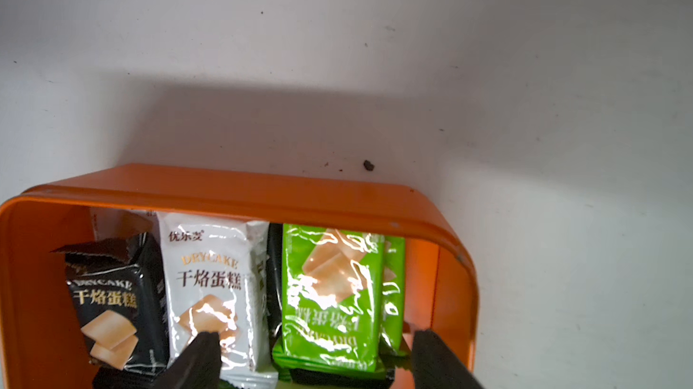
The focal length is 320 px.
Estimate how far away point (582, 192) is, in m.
0.146
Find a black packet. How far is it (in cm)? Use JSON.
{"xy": [113, 270], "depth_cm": 14.1}
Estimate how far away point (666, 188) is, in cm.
14.1
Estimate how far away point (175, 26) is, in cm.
15.7
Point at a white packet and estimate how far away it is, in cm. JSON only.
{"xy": [215, 250], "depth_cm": 13.9}
